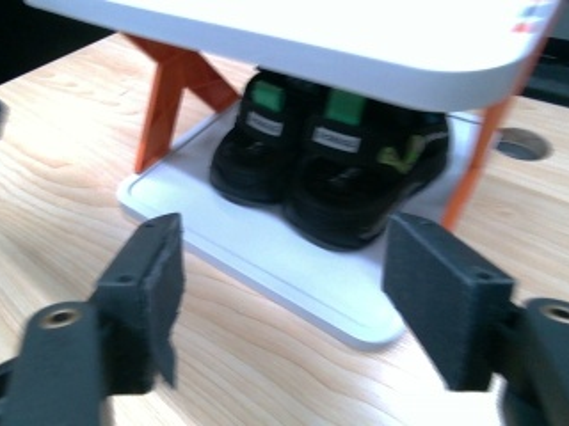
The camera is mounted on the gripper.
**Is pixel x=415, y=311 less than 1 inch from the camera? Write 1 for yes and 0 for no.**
0

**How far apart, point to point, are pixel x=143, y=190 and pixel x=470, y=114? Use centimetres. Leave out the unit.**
31.3

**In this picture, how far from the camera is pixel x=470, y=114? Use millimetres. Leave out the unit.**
384

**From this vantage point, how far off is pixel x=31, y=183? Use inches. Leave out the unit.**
13.0

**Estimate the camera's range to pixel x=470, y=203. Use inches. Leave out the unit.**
12.4

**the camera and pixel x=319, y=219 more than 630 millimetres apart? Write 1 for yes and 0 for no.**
0

